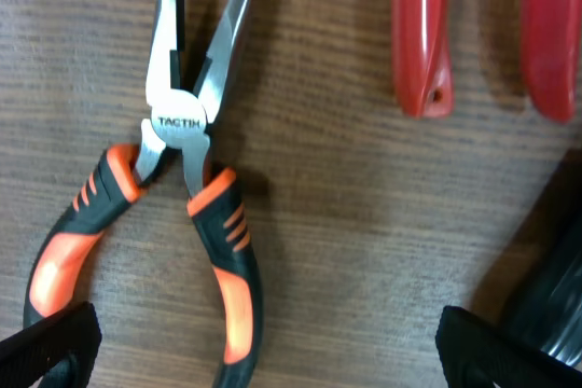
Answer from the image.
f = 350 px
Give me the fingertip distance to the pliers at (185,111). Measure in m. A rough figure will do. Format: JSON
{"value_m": 0.06}
